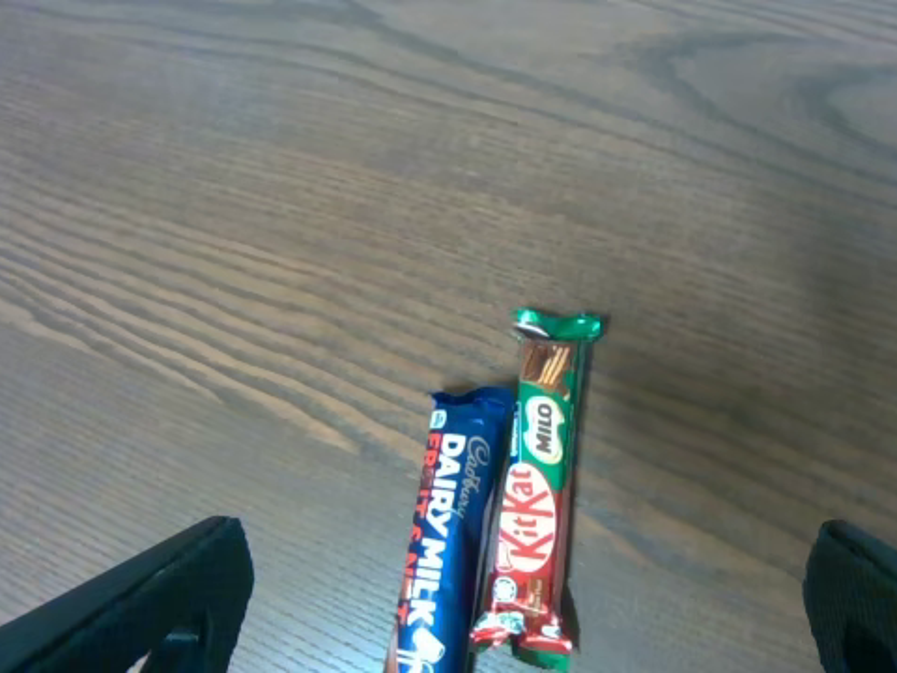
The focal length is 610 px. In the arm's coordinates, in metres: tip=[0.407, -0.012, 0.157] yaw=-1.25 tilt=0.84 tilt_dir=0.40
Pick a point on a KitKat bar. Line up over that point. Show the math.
KitKat bar: at (520, 619)
Spot straight below the gripper: (552, 568)
Gap right in the picture: about -0.012 m
Gap up in the picture: about -0.018 m
Picture right, in the arm's axes = (cos(yaw), sin(yaw)) = (cos(-1.25), sin(-1.25)) = (0.315, -0.949)
Picture up, in the arm's axes = (-sin(yaw), cos(yaw)) = (0.949, 0.315)
Move = gap right * picture right + gap up * picture up = -0.012 * (0.315, -0.949) + (-0.018) * (0.949, 0.315) = (-0.021, 0.006) m
Target = tip + move = (0.407, -0.012) + (-0.021, 0.006) = (0.386, -0.006) m
Distance to move = sqrt((-0.021)^2 + 0.006^2) = 0.022 m
Lined up before the move (within 0.02 m)? 0.022 >= 0.02, so no
